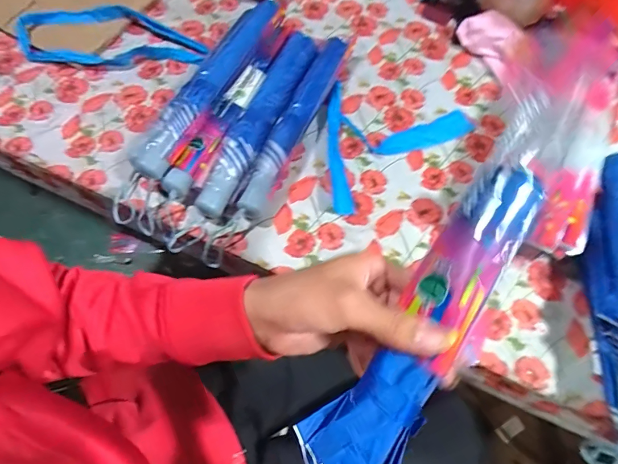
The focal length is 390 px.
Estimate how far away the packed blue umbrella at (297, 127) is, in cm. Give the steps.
Edge pixels: (340, 39), (244, 213)
Real size ≈ 30.0 cm
Size in the image = √((340 - 244)² + (213 - 39)²) = 199 px
Depth = focal length × real size / size in the image = 390 × 30.0 / 199 = 58.8 cm
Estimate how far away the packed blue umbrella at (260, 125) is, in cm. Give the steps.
Edge pixels: (305, 36), (201, 213)
Real size ≈ 30.5 cm
Size in the image = √((305 - 201)² + (213 - 36)²) = 205 px
Depth = focal length × real size / size in the image = 390 × 30.5 / 205 = 58.0 cm
